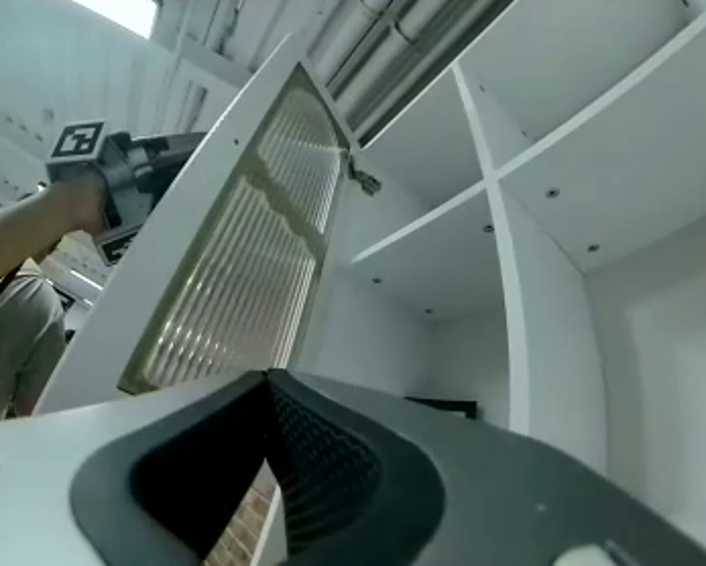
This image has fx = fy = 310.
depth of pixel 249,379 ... 0.100 m.
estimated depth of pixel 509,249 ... 0.267 m.
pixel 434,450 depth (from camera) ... 0.070 m.
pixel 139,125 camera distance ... 1.790 m.
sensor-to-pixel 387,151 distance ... 0.645 m.
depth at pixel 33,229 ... 0.194 m.
